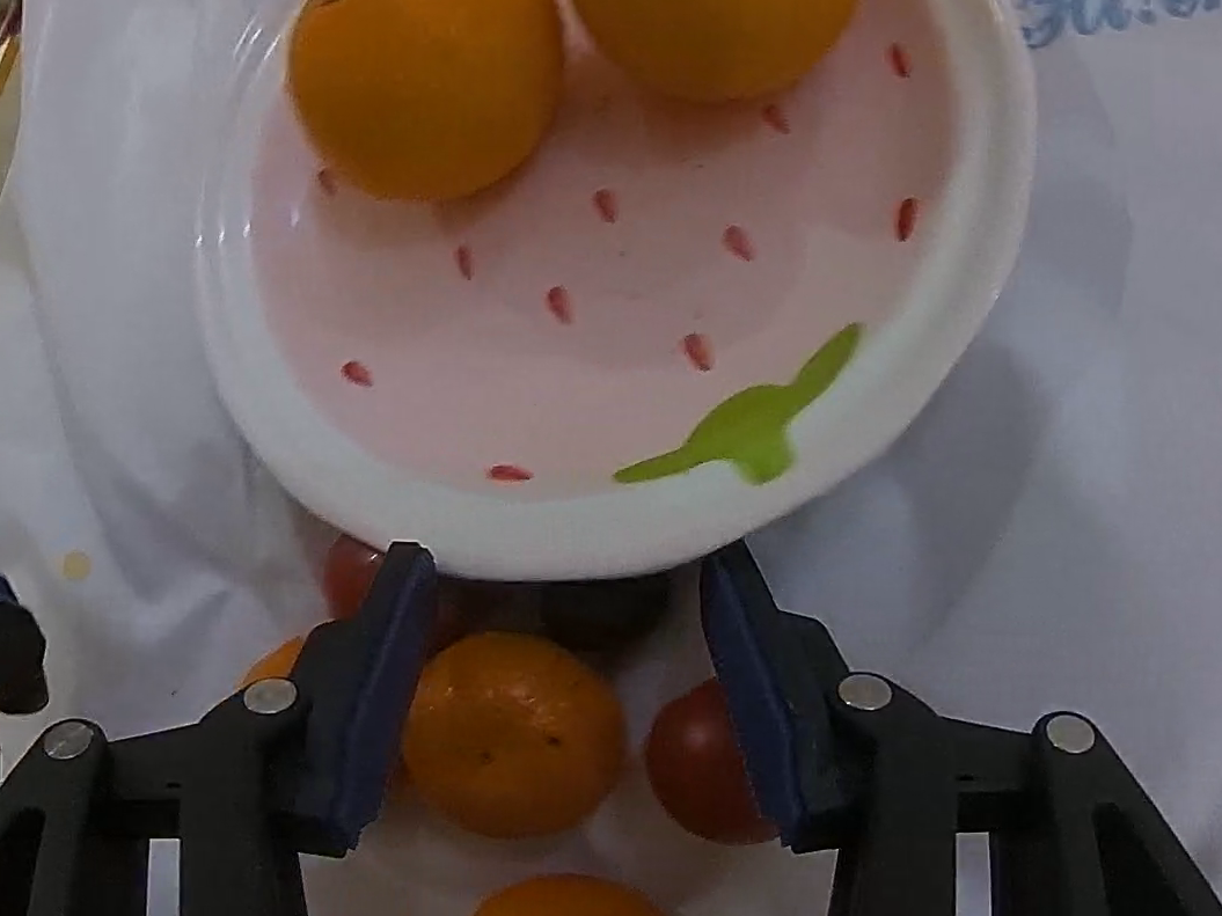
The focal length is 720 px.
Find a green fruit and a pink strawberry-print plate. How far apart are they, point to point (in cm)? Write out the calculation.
Green fruit: pixel (580, 614), depth ≈ 12.9 cm
Pink strawberry-print plate: pixel (619, 358), depth ≈ 14.7 cm
Difference in the image plane ≈ 4.9 cm
Depth difference = 14.7 - 12.9 = 1.8 cm
Straight-line distance = √(difference in the image plane² + depth difference²) = √(4.9² + 1.8²) = 5.2 cm
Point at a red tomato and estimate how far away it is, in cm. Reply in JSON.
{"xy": [696, 766], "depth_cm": 10.9}
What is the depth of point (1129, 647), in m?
0.089
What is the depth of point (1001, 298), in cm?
11.6
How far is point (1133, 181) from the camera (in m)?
0.105
